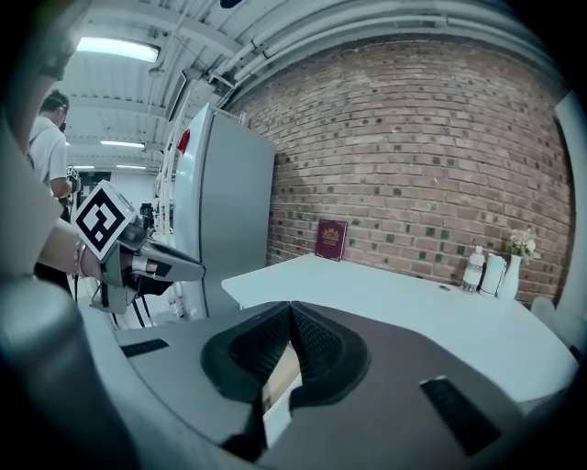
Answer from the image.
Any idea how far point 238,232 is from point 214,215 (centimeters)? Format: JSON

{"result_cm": 19.4}

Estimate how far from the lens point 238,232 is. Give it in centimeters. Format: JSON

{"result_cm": 82.1}

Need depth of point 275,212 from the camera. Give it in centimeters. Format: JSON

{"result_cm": 106.4}

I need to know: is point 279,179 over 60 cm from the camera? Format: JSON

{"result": true}

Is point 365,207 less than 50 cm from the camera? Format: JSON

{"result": false}

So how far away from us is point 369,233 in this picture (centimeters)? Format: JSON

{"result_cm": 67.6}

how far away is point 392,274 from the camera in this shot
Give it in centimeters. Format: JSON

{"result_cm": 57.9}

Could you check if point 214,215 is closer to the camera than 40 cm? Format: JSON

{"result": false}

